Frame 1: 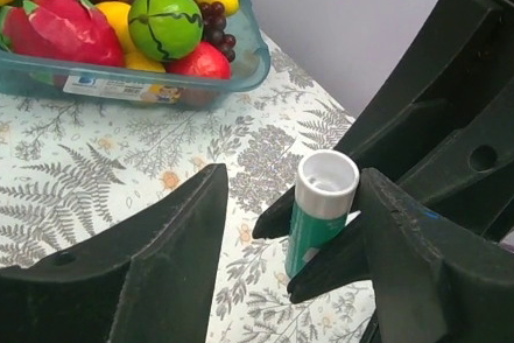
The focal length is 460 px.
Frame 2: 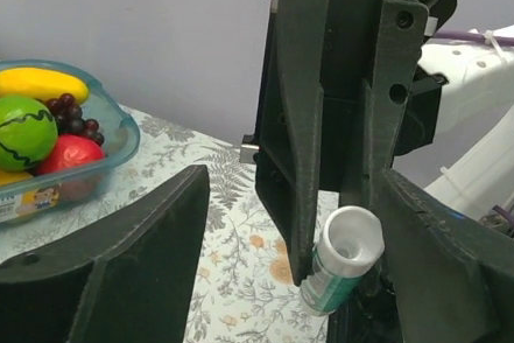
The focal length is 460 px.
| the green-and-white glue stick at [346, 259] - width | 1.9 centimeters |
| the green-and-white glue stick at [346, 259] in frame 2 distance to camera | 14.6 centimeters |
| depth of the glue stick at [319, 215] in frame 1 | 14.6 centimeters |
